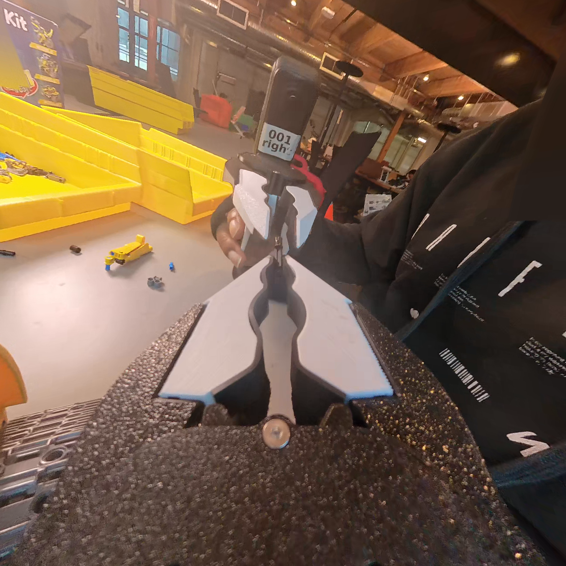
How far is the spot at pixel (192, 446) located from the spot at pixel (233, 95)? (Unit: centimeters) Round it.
598 cm

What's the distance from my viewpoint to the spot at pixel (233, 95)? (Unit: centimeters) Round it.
464 cm

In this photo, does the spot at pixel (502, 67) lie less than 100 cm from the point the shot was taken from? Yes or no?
no

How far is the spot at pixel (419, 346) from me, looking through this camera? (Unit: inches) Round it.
10 in

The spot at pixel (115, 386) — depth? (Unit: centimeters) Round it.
7 cm

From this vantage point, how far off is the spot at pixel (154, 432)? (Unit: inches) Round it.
2 in

